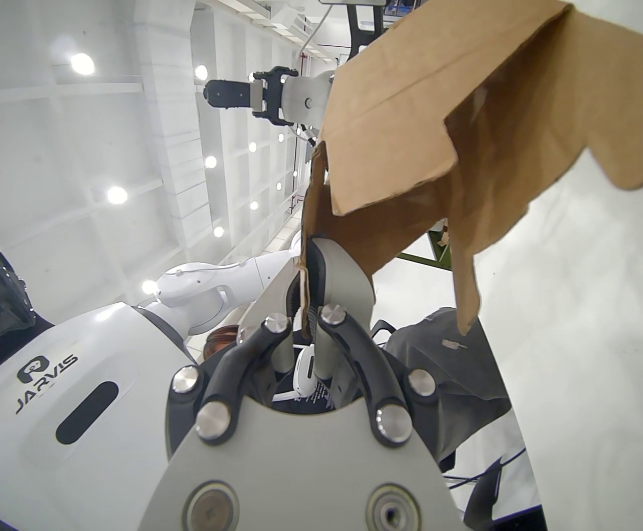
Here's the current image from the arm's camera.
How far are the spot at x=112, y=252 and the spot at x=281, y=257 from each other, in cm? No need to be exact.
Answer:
About 412 centimetres.
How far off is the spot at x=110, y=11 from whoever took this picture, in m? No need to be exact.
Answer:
It's about 2.55 metres away.
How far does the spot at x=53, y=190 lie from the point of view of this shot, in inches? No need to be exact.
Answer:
About 104 inches.
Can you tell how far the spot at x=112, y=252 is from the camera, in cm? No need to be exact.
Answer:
Estimated at 341 centimetres.
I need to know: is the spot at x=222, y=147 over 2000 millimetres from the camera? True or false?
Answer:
True.
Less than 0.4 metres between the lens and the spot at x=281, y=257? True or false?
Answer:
False.
